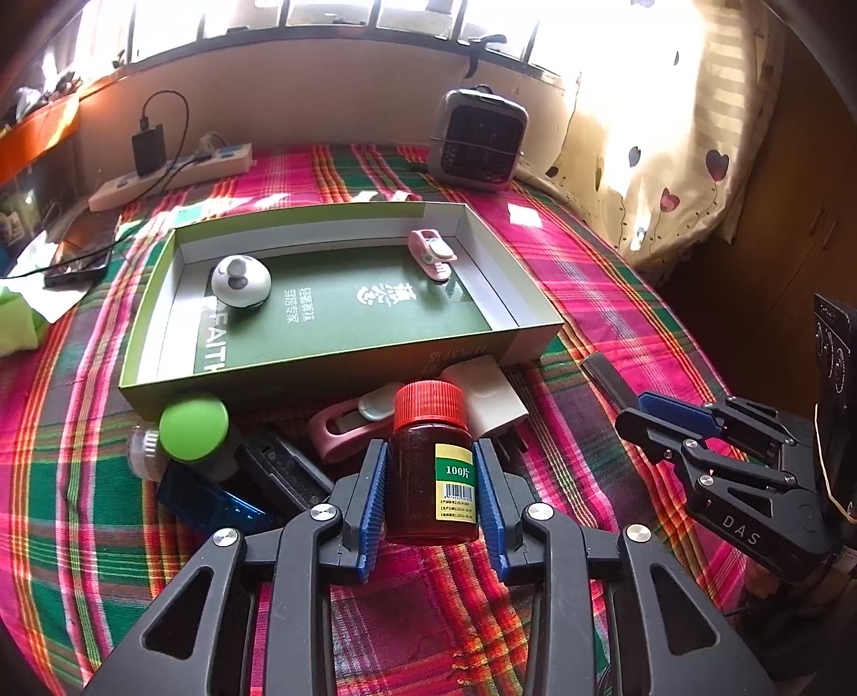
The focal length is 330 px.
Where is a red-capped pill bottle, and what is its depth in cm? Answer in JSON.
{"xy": [429, 496], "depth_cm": 9.4}
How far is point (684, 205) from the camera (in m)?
0.429
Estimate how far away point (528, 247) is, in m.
0.316
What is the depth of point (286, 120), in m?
0.382
